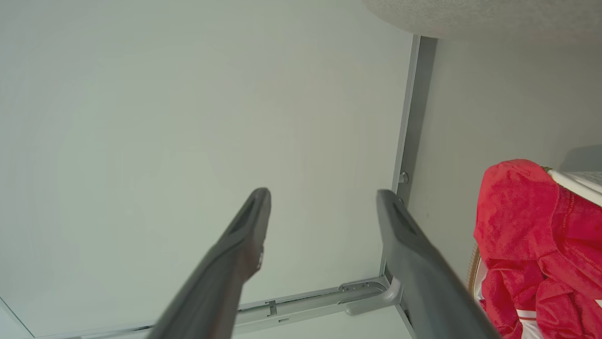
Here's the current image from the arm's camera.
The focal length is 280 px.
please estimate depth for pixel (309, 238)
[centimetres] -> roughly 86.8 cm
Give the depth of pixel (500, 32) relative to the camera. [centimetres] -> roughly 20.6 cm
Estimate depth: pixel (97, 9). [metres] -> roughly 0.533 m
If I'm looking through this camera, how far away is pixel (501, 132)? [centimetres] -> roughly 51.3 cm
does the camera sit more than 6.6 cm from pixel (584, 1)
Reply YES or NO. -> YES
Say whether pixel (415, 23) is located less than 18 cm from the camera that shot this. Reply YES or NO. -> NO
